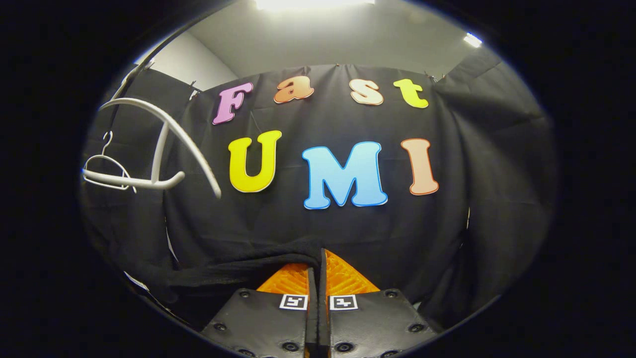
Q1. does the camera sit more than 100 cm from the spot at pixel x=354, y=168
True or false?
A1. False.

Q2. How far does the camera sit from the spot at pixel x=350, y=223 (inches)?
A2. 24.2

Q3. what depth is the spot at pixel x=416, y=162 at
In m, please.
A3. 0.620

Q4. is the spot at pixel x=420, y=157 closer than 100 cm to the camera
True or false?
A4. True.

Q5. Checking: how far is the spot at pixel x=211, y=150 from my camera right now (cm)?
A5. 70.8

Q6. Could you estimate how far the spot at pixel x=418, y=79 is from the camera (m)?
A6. 0.685

